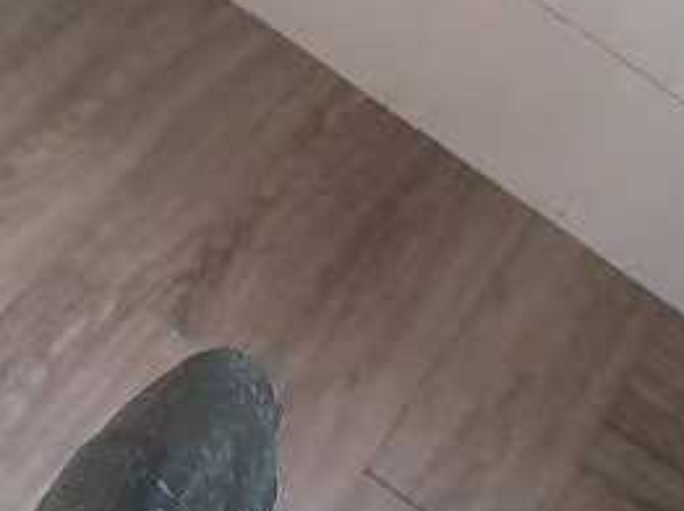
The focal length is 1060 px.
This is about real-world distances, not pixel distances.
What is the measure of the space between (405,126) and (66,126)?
0.969 ft

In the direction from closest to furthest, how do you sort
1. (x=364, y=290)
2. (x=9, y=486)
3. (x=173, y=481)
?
(x=173, y=481)
(x=9, y=486)
(x=364, y=290)

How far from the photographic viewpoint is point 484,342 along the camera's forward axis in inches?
34.82

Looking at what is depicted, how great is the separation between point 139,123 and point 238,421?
0.851m

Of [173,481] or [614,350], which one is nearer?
[173,481]

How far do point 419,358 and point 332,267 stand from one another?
0.105 meters

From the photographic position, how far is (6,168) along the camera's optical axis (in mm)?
862

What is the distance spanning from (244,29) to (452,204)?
0.249m

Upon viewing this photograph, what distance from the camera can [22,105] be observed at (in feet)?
2.937

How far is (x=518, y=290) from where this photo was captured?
0.917 m

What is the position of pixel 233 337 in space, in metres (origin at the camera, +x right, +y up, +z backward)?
(-0.084, -0.065, -0.830)

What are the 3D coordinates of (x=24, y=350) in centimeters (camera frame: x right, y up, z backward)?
(-23.1, -7.1, -78.7)

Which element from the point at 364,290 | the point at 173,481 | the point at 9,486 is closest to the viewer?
the point at 173,481

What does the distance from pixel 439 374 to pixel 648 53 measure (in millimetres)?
298

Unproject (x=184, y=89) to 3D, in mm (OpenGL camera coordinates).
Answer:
(-136, 142, -939)

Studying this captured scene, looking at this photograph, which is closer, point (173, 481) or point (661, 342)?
point (173, 481)

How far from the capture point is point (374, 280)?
2.908ft

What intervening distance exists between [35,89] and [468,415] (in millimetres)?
447

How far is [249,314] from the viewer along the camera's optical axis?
84.4 cm

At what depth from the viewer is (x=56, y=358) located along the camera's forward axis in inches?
31.06

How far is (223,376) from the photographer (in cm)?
9.1

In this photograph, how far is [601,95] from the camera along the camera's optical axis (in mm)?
830
